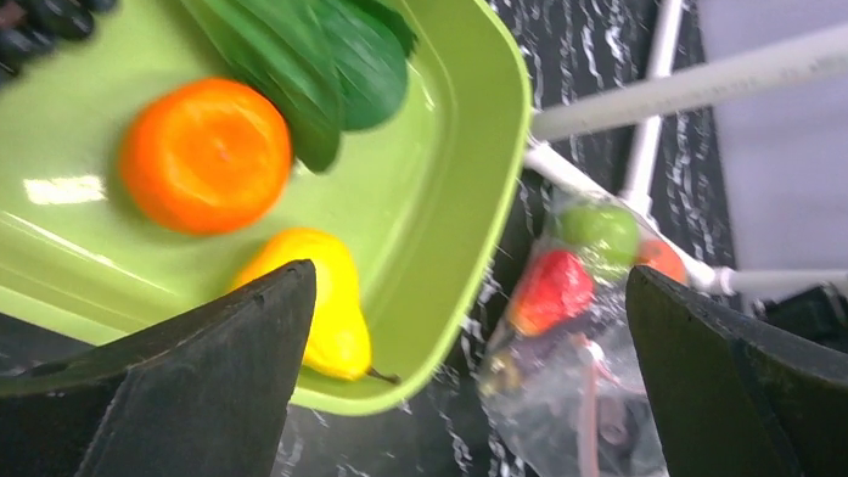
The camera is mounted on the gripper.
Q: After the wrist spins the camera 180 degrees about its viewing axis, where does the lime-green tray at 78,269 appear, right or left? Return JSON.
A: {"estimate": "right"}
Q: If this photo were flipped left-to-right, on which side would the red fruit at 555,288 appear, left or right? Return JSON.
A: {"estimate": "left"}
